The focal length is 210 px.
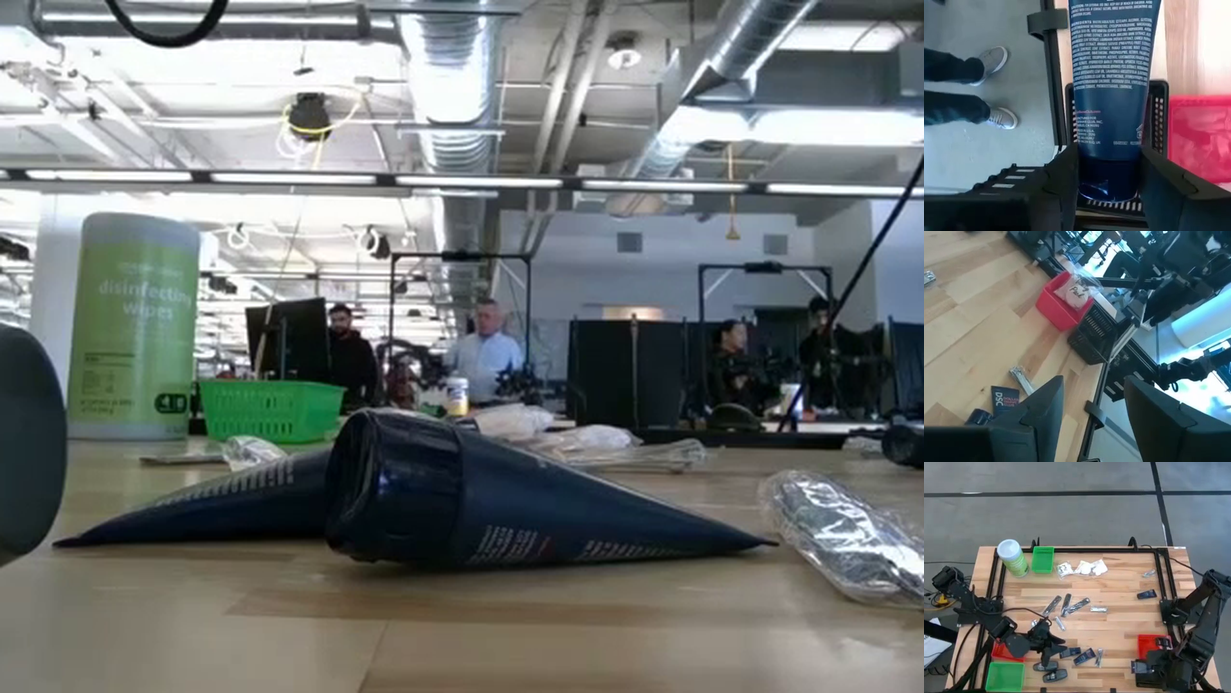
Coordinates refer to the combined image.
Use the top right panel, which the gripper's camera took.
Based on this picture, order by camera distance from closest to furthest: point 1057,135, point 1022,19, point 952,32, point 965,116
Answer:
point 1057,135 < point 965,116 < point 1022,19 < point 952,32

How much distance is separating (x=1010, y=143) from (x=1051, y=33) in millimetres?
1135

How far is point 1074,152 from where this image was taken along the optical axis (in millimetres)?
92

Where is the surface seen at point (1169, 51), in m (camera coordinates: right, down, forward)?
(0.114, -0.079, 0.253)

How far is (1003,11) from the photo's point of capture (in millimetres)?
1207

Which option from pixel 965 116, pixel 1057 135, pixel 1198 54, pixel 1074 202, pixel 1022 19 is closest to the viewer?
pixel 1074 202

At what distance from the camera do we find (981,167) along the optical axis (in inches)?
55.42

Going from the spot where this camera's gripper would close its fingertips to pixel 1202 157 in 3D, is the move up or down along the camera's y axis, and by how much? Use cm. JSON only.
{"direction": "down", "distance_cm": 3.4}

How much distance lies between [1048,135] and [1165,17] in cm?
105.3

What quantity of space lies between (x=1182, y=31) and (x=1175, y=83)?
6.3 centimetres

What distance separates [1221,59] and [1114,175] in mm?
233

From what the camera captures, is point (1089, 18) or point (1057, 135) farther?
point (1057, 135)

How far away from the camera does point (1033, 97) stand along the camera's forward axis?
1.233 m

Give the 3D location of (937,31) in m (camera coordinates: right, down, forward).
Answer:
(-0.880, -0.526, 1.349)

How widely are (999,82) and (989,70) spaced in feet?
0.296

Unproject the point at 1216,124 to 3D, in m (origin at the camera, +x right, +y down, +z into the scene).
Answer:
(0.170, 0.011, 0.245)

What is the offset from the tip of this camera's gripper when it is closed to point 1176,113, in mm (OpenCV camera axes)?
(109, -22, 148)

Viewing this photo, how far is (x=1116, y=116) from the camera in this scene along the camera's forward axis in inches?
3.45

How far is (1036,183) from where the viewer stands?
0.065m

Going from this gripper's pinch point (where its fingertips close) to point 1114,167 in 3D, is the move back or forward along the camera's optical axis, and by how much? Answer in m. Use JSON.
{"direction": "back", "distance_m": 0.019}

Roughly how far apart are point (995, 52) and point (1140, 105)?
1.288m

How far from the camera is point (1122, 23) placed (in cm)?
8.7

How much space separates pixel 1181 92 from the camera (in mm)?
254

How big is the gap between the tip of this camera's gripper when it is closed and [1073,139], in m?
0.149

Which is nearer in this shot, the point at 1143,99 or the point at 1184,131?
the point at 1143,99

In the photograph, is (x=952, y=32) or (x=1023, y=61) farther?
(x=952, y=32)

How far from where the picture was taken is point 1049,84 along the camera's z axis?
0.303 metres
